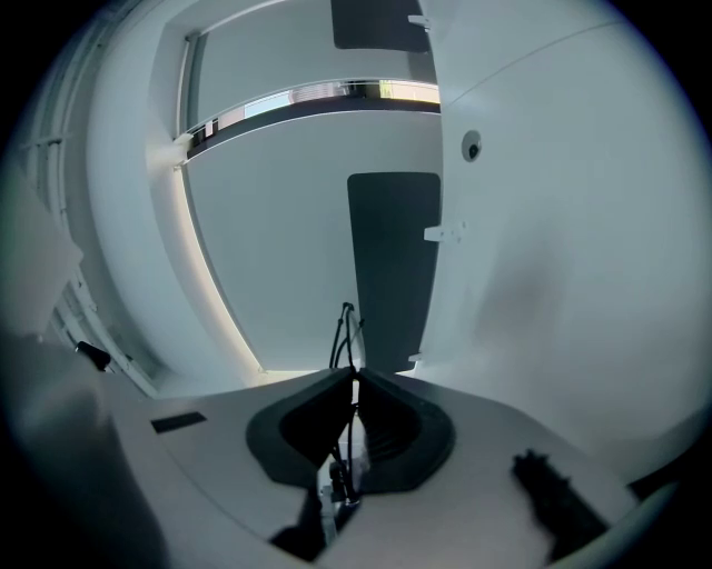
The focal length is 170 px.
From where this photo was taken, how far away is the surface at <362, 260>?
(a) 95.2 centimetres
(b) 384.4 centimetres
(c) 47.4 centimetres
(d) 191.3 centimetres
(c) 47.4 centimetres
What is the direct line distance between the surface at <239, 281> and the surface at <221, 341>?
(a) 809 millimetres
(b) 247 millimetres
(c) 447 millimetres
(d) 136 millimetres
(c) 447 millimetres
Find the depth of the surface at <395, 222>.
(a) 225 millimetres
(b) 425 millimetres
(b) 425 millimetres
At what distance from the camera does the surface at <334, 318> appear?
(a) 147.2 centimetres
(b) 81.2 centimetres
(b) 81.2 centimetres
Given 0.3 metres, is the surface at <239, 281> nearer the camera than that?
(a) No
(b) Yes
(a) No
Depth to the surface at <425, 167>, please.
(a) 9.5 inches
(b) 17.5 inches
(b) 17.5 inches
